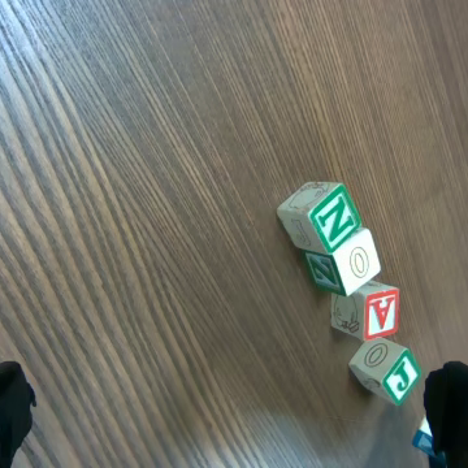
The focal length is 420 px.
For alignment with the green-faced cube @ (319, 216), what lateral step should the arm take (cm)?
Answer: 4.5 cm to the right.
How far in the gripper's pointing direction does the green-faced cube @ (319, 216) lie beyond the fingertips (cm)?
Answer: 13.6 cm.
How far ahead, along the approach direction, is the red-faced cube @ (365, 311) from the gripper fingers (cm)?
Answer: 13.5 cm.
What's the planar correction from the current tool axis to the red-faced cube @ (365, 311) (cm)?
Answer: 7.9 cm to the right, 7.9 cm down.
